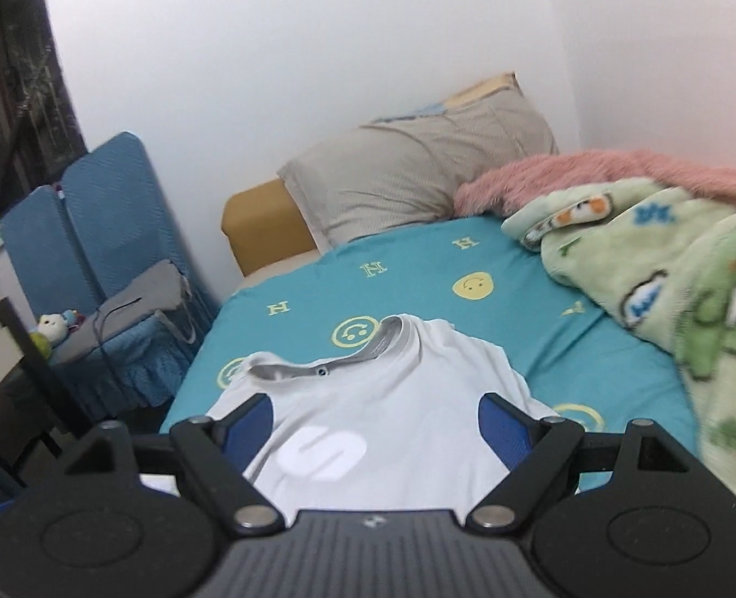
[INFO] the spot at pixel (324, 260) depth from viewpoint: 864 mm
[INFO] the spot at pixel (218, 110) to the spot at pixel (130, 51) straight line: 381 mm
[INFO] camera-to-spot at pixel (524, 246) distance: 655 mm
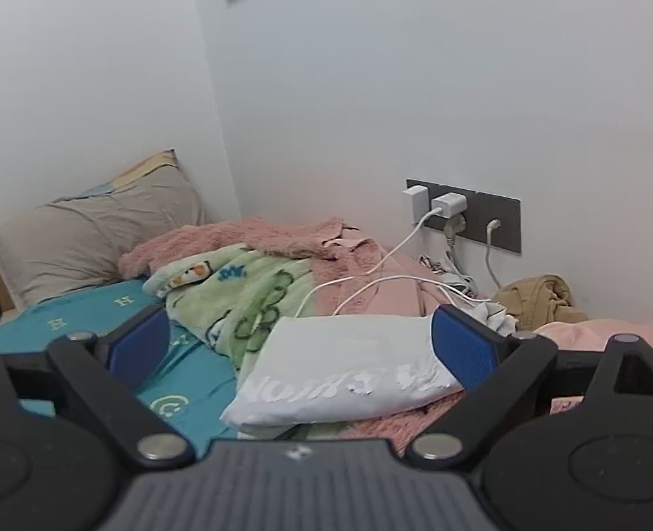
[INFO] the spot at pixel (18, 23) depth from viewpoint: 1105 mm
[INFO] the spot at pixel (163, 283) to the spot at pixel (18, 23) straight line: 995 mm
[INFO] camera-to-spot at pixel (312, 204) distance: 1195 mm
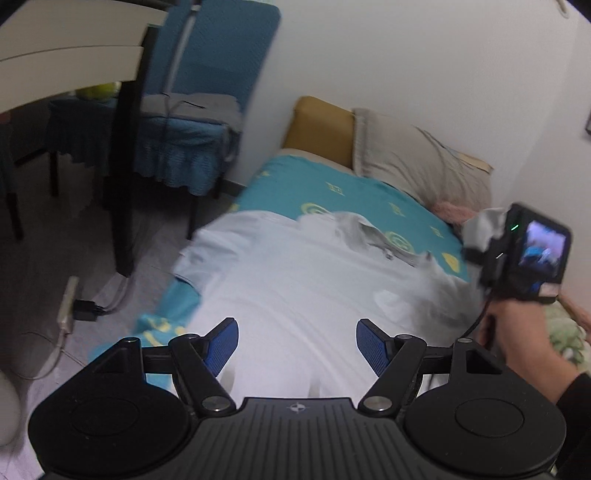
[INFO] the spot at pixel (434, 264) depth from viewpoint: 512 mm
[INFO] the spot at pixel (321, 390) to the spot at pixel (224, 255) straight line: 209 mm
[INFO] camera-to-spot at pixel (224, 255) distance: 354 mm
